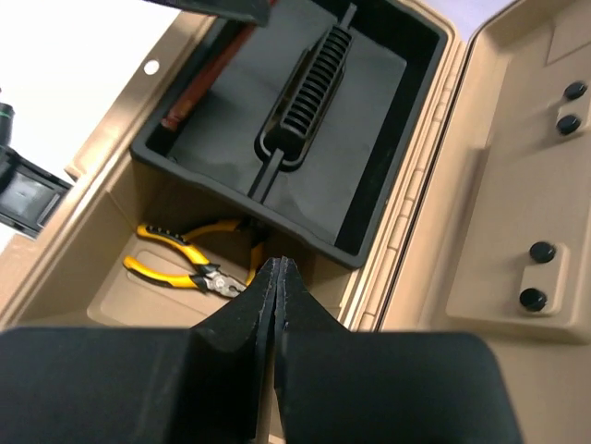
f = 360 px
Along the camera's viewing axis, the black tray at (369, 111) is thirty-nine centimetres out.
The spot at (114, 314) is at a depth of thirty-nine centimetres.
From where the picture was taken, the spot at (548, 266) is about twenty centimetres away.
Of the two, the spot at (533, 86) and the spot at (198, 255), the one nearest the camera is the spot at (533, 86).
The range from the camera to the spot at (373, 291) is twenty-nine centimetres.
Going straight from the spot at (114, 314) to the black tray at (369, 111) covers thirty-five centimetres.
